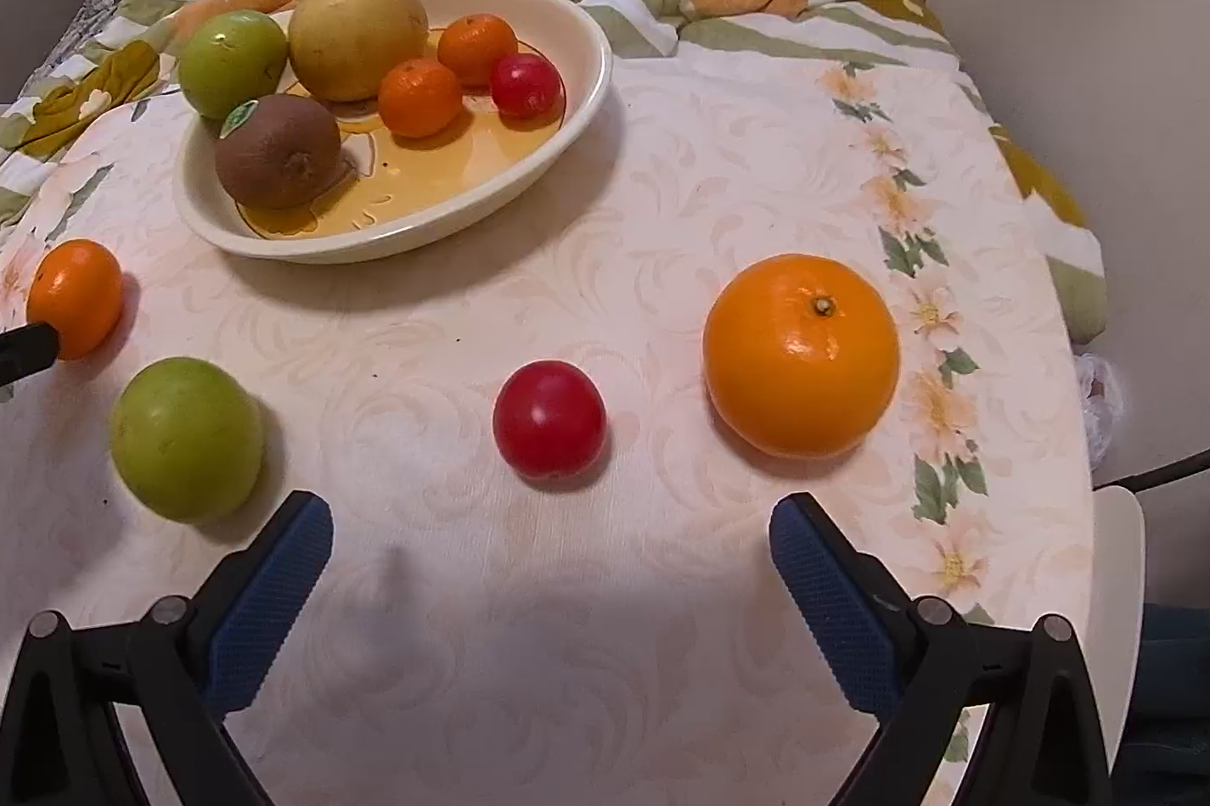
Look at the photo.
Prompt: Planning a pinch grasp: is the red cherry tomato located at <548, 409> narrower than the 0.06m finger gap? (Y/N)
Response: Y.

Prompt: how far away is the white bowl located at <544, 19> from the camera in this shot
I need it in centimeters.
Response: 22.3cm.

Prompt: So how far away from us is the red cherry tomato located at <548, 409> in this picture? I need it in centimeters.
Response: 13.5cm.

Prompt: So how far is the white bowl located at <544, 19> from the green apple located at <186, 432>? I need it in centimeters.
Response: 23.8cm.

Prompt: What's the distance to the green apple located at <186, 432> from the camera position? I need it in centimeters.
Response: 12.0cm.

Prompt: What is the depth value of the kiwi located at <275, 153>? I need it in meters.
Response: 0.167m.

